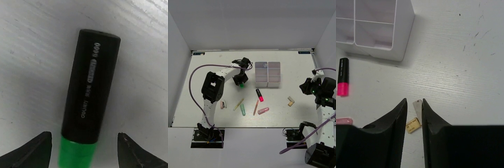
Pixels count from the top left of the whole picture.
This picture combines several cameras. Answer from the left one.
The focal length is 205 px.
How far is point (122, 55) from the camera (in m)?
0.128
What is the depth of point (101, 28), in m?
0.120
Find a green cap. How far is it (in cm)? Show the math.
Pixel: (76, 156)
Opposite edges: (60, 153), (91, 159)
Size in pixels = sqrt((91 - 60)^2 + (159 - 153)^2) = 32 px
Actual size ≈ 2.4 cm
Distance = focal length * actual size / size in pixels = 205 * 2.4 / 32 = 15.4 cm
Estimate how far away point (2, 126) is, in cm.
15.8
